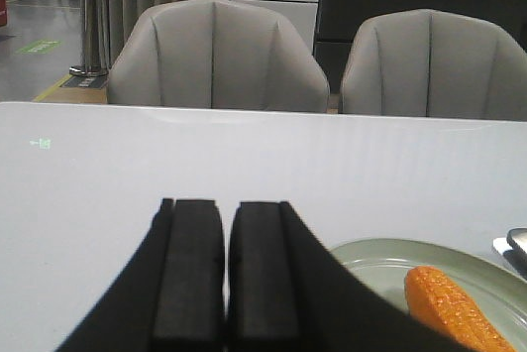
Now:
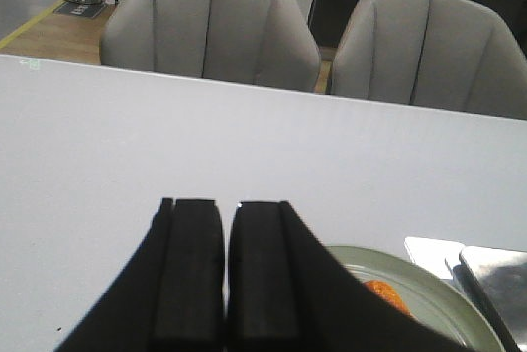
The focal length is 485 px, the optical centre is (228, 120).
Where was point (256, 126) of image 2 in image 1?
[270, 143]
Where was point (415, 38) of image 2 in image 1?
[421, 57]
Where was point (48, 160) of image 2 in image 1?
[56, 186]
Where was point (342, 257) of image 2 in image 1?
[379, 249]
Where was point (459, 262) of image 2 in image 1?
[508, 246]
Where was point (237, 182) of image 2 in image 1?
[256, 193]
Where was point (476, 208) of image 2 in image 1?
[516, 200]
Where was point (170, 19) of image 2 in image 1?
[174, 60]
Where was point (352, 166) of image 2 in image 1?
[375, 171]
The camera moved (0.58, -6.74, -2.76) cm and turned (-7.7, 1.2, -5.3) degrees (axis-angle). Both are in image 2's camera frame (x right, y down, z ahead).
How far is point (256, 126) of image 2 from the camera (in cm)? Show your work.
In image 1: (270, 143)
Lens distortion: small
Corrected for the turn = (270, 143) rotated by (7.7, -1.2, 5.3) degrees = (261, 81)
Shift in y = 81 - 126 = -45 px
Pixels from centre = 81 - 120 = -39 px
Depth = (focal length * move down - pixels from centre * move ahead) / shift = (485 * (-6.74) - (-39) * (-2.76)) / (-45) = (-3268.9 - 107.64) / (-45) = -3376.54 / (-45) = 75.0 cm
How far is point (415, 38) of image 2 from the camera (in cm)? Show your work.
In image 1: (421, 57)
Lens distortion: small
Corrected for the turn = (421, 57) rotated by (7.7, -1.2, 5.3) degrees = (422, 8)
Shift in y = 8 - 38 = -30 px
Pixels from centre = 8 - 120 = -112 px
Depth = (focal length * move down - pixels from centre * move ahead) / shift = (485 * (-6.74) - (-112) * (-2.76)) / (-30) = (-3268.9 - 309.12) / (-30) = -3578.02 / (-30) = 119.3 cm
